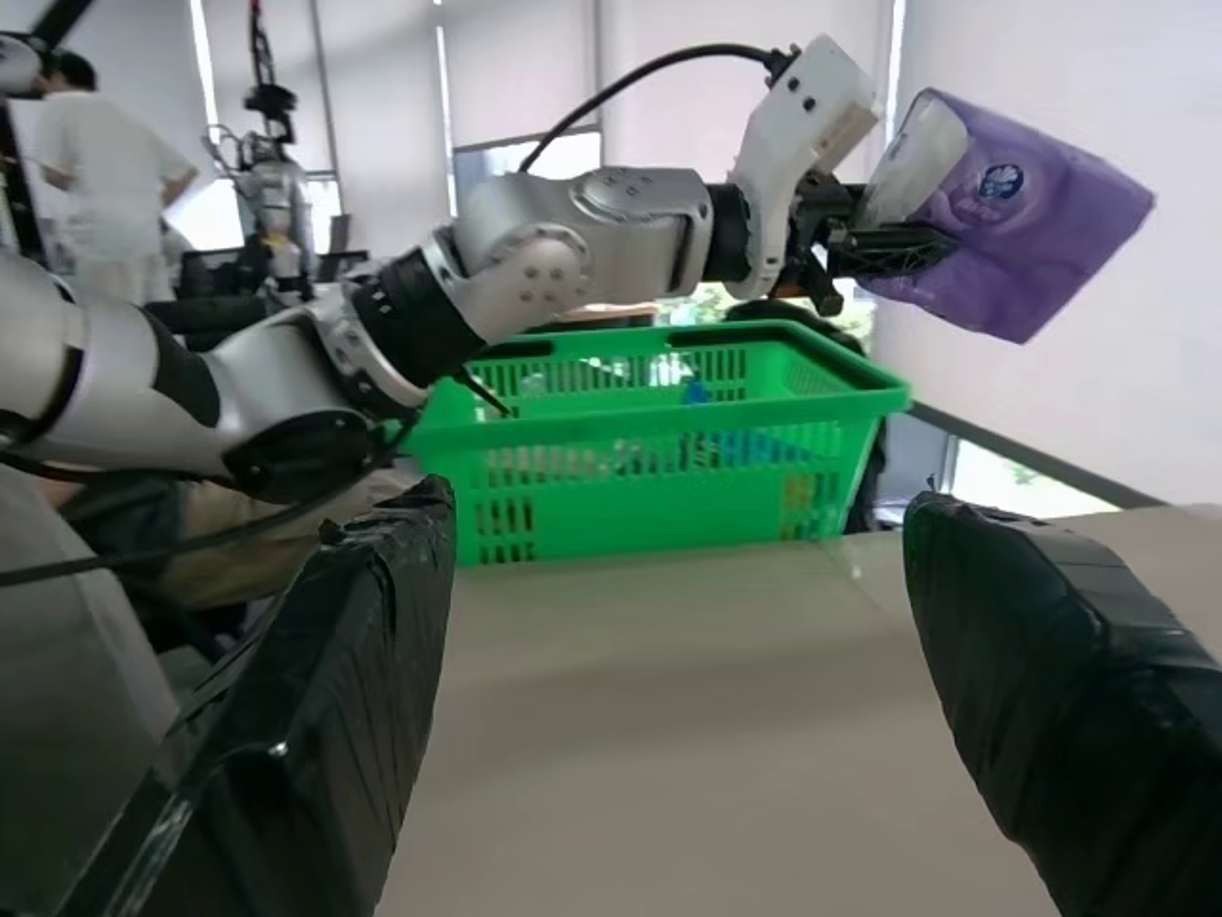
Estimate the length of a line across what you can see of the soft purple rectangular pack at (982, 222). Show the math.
Actual span ≈ 11.6 cm
Endpoints: (874, 178), (1098, 270)
Span in the image = √((1098 − 874)² + (270 − 178)²) = 242 px
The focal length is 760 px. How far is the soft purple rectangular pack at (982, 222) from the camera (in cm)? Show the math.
Depth = focal length × actual span / span in the image = 760 × 11.6 / 242 = 36.4 cm
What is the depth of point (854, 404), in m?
0.548
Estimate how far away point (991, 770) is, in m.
0.078
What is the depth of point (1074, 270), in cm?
35.5
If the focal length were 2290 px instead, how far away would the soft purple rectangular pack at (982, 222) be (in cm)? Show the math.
Depth = focal length × actual span / span in the image = 2290 × 11.6 / 242 = 109.8 cm
